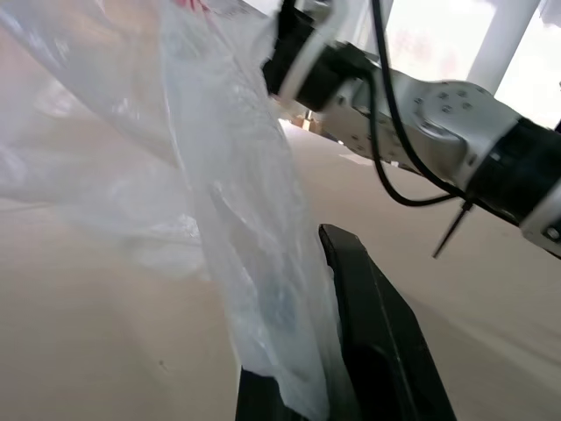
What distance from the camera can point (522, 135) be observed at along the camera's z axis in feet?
0.642

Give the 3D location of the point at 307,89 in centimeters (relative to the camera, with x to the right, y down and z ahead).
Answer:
(1.8, -8.1, 22.9)

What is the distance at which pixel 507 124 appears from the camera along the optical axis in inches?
7.85

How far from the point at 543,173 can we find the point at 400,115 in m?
0.084

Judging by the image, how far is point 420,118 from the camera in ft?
0.698

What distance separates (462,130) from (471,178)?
0.029 meters

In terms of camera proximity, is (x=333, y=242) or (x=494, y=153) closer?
(x=333, y=242)

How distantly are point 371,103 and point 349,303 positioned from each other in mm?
184

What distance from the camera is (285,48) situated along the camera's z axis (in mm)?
216

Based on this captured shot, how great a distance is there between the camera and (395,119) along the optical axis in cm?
21.4

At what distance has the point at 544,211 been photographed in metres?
0.186

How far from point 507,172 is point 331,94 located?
0.115 m

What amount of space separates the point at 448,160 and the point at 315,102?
9.4 centimetres

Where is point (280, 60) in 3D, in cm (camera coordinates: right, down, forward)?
(0.0, -9.6, 21.9)

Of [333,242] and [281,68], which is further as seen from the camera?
[281,68]

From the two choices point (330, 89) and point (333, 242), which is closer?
point (333, 242)

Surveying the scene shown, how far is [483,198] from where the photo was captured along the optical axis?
0.208m

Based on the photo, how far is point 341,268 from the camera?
71mm

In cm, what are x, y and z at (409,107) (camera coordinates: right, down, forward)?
(8.1, -6.6, 21.7)

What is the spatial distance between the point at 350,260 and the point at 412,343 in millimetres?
21

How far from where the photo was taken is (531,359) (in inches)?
9.81
